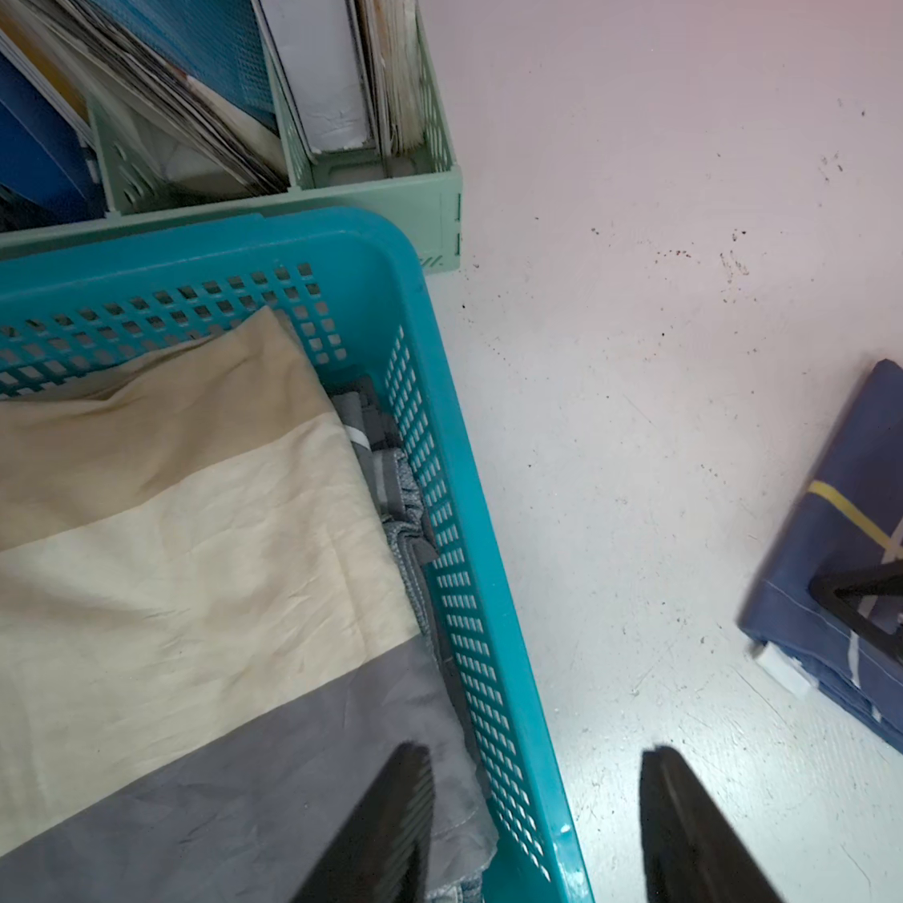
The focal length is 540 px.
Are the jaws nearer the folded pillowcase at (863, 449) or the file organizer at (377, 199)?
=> The file organizer.
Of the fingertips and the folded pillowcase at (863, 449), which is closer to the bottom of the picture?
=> The fingertips.
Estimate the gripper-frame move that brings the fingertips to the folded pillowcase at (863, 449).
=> 23.6 cm to the right, 7.1 cm down and 28.6 cm forward.
